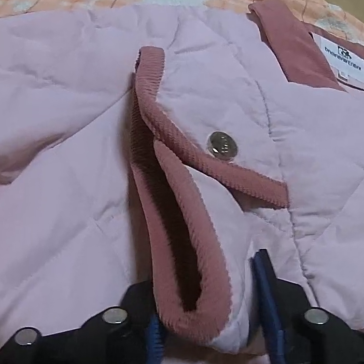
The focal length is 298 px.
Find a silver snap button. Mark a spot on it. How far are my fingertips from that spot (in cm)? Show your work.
Where the fingertips would meet: pixel (211, 266), depth ≈ 13.1 cm
Silver snap button: pixel (222, 146), depth ≈ 12.5 cm
Ahead = object depth − fingertip depth = 12.5 − 13.1 = -0.6 cm
Right of the fingertips ≈ 0.5 cm
Down from the fingertips ≈ -5.3 cm
Straight-line distance = √(ahead² + right² + down²) = √((-0.6)² + 0.5² + (-5.3)²) = 5.4 cm
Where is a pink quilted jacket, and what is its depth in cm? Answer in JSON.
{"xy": [28, 133], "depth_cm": 11.6}
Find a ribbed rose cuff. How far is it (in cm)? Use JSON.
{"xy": [183, 249], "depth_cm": 9.8}
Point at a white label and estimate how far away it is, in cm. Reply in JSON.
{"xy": [345, 63], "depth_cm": 29.0}
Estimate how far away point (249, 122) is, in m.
0.138
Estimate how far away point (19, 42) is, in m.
0.143
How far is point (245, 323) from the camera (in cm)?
8.7
